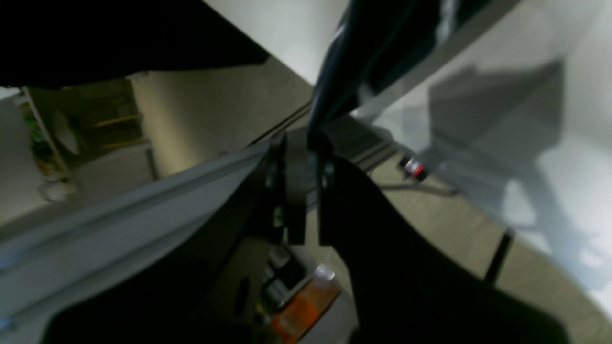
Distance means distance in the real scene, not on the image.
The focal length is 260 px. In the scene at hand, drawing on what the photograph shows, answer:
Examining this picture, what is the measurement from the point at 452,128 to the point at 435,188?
90.2 cm

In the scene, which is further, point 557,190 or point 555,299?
point 555,299

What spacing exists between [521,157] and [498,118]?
1.8 cm

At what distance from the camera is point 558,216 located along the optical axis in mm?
103

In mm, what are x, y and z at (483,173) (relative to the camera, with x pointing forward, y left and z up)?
(116, -79, -1)

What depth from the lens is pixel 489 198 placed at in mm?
119

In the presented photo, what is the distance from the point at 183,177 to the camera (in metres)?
0.18

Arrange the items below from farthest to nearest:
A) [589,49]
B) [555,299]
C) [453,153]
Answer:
[555,299] > [453,153] > [589,49]

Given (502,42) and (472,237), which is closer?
(502,42)

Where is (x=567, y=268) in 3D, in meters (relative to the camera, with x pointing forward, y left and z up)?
(0.107, -0.108, -0.040)

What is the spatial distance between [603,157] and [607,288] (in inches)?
2.15

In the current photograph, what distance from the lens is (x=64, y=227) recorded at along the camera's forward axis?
0.14m

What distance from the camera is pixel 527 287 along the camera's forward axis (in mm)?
838

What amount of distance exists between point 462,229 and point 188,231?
0.99 m

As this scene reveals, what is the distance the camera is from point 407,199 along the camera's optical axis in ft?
3.37

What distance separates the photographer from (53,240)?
0.14 metres

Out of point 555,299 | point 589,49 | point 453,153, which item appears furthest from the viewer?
point 555,299

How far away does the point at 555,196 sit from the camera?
0.330 feet

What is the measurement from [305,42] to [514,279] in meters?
1.07

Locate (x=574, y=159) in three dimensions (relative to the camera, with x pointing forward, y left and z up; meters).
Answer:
(0.093, -0.096, 0.005)

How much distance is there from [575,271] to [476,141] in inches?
2.57

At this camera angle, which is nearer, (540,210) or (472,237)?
(540,210)

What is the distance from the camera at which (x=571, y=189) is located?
97mm
